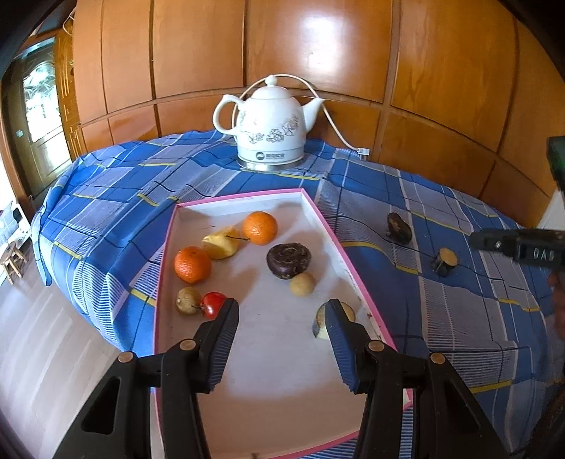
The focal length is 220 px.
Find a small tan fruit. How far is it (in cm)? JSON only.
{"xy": [302, 284], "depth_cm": 20.0}
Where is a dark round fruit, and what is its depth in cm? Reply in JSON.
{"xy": [288, 260], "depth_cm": 21.4}
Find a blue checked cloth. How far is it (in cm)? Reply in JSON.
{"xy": [441, 314], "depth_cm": 19.6}
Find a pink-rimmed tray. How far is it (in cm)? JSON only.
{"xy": [277, 365], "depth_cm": 16.2}
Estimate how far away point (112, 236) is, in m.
0.261
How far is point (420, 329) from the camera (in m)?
0.180
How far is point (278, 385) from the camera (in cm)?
14.9
